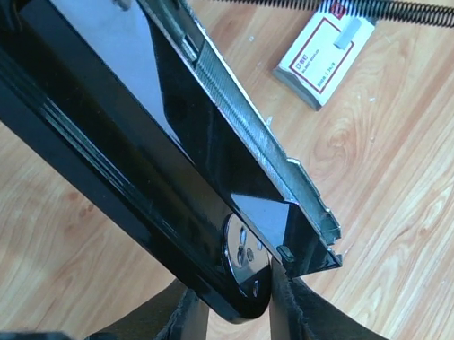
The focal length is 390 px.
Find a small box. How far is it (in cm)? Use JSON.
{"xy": [326, 48], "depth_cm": 24.5}
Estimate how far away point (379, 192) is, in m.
0.27
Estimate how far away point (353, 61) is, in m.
0.26
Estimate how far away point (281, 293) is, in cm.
10.5
